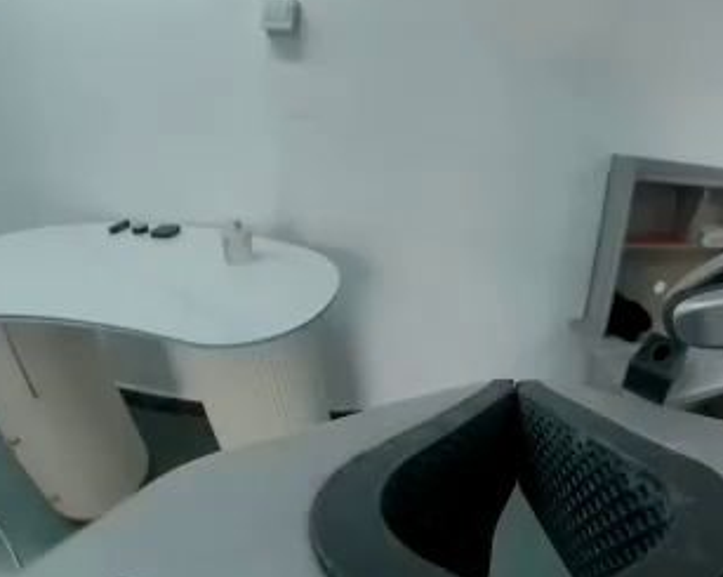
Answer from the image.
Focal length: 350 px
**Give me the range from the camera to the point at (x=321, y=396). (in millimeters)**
Approx. 944 millimeters.

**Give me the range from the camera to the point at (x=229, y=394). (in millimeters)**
Approx. 814 millimeters.

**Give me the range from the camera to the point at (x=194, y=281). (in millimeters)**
Approx. 813 millimeters.

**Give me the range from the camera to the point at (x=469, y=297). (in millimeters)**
Approx. 1135 millimeters.

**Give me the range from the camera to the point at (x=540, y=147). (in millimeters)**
Approx. 878 millimeters.

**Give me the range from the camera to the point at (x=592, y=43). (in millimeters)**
Approx. 706 millimeters.

